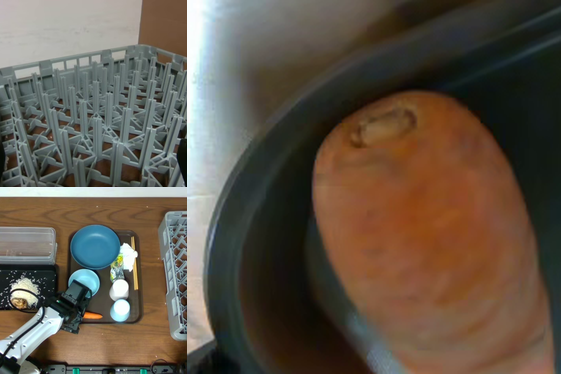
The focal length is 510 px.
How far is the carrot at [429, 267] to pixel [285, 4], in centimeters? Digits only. 4.4
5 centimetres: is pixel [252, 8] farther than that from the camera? Yes.
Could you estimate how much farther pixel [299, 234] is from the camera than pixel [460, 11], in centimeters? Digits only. 2.1
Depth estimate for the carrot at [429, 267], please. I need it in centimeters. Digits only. 7.7
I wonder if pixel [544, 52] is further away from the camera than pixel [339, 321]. No.
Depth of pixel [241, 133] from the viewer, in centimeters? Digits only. 8.8
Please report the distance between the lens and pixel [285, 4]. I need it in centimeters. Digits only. 7.7
